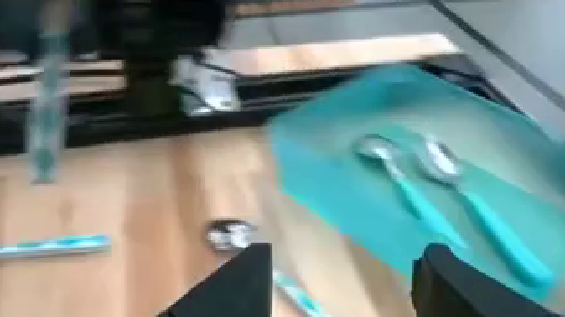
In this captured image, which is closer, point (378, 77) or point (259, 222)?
point (259, 222)

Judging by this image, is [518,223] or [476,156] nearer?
[518,223]

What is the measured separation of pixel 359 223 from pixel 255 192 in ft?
0.34

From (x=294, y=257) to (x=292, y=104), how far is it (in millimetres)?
209

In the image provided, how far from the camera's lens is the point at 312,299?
1.308ft

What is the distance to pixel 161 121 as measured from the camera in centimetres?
55.6

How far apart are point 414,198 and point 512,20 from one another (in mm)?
2859

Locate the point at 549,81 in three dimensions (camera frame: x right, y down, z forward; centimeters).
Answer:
(121.2, -34.9, 245.4)

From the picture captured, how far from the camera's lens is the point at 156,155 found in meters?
0.54

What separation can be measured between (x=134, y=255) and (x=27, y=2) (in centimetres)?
26.1

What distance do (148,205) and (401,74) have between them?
0.28m

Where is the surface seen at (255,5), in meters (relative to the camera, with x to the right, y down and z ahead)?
(-0.147, -0.841, 3.040)

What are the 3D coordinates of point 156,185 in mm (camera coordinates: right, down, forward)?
(-115, 25, 502)

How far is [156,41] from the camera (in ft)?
0.90

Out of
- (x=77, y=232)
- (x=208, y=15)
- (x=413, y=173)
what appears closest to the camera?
(x=208, y=15)

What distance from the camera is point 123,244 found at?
1.449ft

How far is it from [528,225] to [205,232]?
0.903 feet

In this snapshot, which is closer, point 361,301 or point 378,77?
point 361,301

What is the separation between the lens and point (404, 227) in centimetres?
40.6

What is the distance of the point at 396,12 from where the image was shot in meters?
3.03

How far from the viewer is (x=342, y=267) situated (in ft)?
1.40

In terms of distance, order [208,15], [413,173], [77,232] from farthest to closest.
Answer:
[413,173] > [77,232] > [208,15]

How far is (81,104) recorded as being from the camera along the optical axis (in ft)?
1.90
